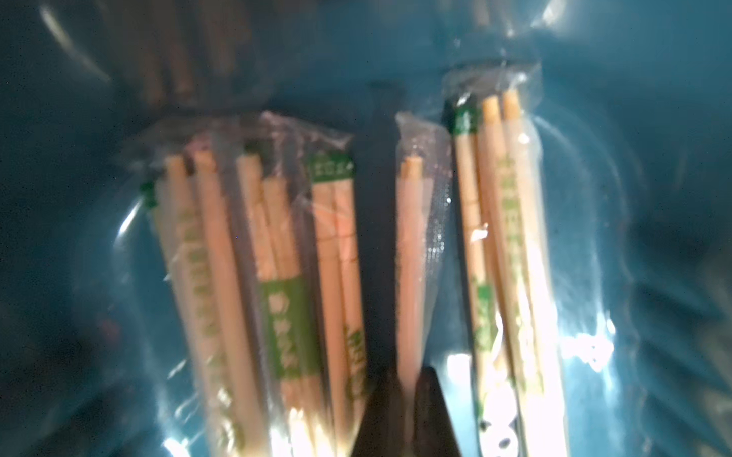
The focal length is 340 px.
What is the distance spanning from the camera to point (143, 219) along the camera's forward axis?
0.293 feet

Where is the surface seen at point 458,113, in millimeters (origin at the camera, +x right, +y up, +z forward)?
(21, 25, 73)

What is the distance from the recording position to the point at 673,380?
8.5 centimetres

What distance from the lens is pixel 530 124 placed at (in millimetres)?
73

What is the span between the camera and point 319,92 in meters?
0.076

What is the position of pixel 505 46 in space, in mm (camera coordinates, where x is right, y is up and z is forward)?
(30, 37, 67)

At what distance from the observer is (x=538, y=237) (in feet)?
0.259

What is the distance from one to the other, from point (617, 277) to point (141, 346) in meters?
0.130

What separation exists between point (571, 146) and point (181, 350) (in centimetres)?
11.5

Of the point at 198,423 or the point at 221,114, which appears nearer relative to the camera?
the point at 221,114

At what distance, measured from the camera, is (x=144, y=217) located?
8.9 centimetres

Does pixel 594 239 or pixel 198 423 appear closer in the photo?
pixel 594 239

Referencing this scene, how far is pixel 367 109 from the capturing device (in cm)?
7.6

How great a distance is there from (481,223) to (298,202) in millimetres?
44

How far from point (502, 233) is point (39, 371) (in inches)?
4.15

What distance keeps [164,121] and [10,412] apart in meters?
0.062

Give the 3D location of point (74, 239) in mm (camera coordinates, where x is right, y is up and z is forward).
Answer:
(-67, -2, 87)

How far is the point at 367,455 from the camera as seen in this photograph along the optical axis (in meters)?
0.070

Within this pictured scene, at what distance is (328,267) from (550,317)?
58 mm

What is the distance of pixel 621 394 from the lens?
3.82 inches
